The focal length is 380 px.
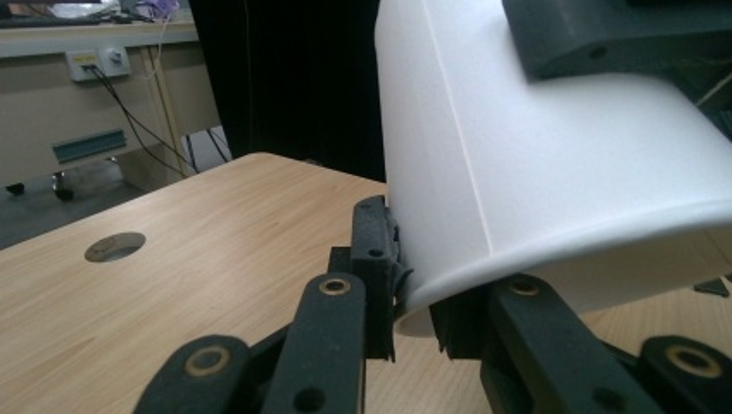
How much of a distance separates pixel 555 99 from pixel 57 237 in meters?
0.45

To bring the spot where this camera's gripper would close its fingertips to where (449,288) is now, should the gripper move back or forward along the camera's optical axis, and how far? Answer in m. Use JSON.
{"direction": "back", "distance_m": 0.038}

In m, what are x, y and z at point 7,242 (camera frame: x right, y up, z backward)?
(-1.370, -0.134, -1.422)

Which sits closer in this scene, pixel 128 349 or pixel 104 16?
pixel 128 349

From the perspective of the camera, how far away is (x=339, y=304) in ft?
0.22

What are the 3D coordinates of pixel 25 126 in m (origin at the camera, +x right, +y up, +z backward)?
(-1.034, 0.244, -1.126)

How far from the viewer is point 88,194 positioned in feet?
5.80

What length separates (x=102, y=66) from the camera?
1213 millimetres

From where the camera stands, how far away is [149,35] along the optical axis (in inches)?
51.43

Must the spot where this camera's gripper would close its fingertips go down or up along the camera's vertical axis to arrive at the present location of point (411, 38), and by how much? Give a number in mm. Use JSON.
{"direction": "up", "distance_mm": 53}

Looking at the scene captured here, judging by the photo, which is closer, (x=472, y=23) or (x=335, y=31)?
(x=472, y=23)

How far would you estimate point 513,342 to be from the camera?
62 millimetres

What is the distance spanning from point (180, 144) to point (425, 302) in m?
1.66

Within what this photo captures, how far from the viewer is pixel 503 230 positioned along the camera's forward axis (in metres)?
0.07

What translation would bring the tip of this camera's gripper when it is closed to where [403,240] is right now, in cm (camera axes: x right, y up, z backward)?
(0.0, -0.1, 1.9)

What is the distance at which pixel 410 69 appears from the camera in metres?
0.10

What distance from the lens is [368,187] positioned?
0.45 metres

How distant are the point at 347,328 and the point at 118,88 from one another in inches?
61.00

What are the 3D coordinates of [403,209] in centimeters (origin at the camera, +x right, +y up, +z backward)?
(0.9, -0.1, -9.6)

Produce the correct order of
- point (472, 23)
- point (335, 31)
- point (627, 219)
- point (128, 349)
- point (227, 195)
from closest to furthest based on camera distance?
point (627, 219) < point (472, 23) < point (128, 349) < point (227, 195) < point (335, 31)

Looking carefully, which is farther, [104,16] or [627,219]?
[104,16]

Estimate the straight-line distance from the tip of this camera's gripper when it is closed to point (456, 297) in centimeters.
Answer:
3.9

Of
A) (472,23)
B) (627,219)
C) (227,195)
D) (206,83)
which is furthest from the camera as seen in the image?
(206,83)

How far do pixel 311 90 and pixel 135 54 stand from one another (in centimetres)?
61.5

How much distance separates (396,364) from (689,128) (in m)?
0.20

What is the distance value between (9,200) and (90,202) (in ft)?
1.26

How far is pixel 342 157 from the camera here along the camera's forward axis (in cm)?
145.1
